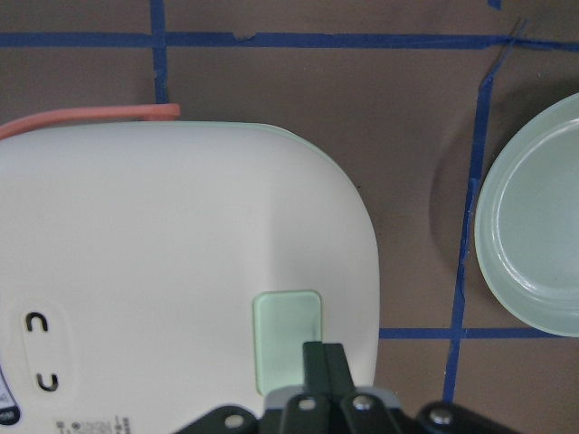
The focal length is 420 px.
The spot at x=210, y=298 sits 15.8 cm from the camera.
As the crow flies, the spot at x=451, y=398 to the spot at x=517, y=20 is 32.3 cm.
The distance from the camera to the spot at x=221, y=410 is 10.8 cm.
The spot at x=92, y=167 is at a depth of 15.2 cm.
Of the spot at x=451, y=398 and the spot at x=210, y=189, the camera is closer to the spot at x=210, y=189.
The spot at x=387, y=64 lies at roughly 31.2 cm from the camera.
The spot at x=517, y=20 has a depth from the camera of 30.6 cm.
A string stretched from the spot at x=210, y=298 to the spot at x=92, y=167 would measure 6.5 cm.
